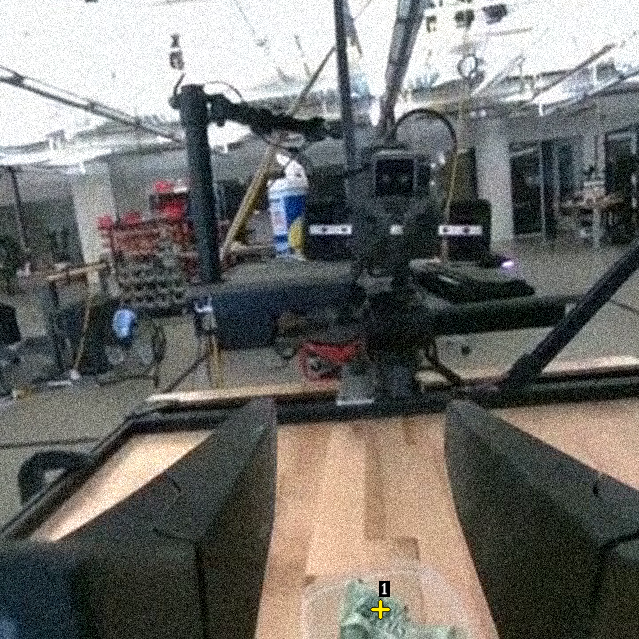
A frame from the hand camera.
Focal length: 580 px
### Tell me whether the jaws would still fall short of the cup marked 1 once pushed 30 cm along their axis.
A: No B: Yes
A

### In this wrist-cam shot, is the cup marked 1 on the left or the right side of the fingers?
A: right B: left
A

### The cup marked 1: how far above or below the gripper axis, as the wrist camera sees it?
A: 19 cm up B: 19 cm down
B

